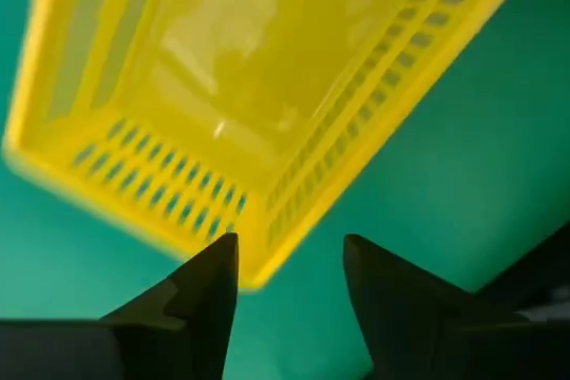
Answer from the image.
Reaching the basket at (254, 263) means the fingers travel 0.014 metres left, 0.030 metres down and 0.043 metres forward.
